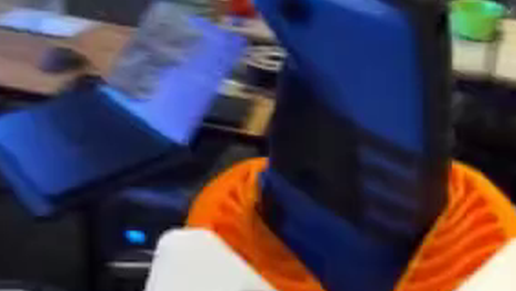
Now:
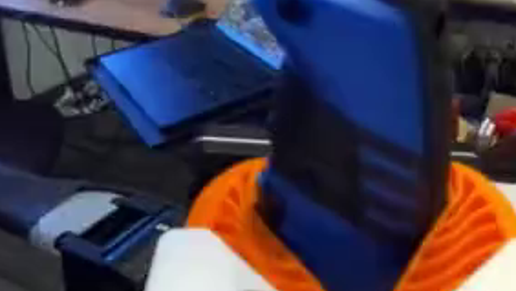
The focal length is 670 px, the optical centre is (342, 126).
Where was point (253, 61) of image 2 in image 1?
[140, 126]
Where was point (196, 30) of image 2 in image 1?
[82, 93]
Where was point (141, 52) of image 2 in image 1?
[24, 116]
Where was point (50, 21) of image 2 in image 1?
out of view
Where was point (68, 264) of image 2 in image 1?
out of view
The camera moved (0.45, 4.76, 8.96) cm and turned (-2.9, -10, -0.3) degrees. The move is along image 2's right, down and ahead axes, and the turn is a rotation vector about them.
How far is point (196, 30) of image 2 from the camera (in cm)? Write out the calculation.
In image 1: (82, 93)
Lens distortion: small
Corrected for the turn = (82, 93) rotated by (2.9, 10, 0.3) degrees = (209, 60)
Parallax in y = 60 - 30 = 30 px
Pixels from centre = 60 - 126 = -66 px
Depth = (focal length * move down - pixels from centre * move ahead) / parallax = (670 * 4.76 - (-66) * 8.96) / 30 = (3189.2 - (-591.36)) / 30 = 3780.56 / 30 = 126.0 cm
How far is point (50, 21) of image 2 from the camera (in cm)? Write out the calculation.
In image 1: out of view, so can't triangulate
Estimated depth ≈ 161.1 cm
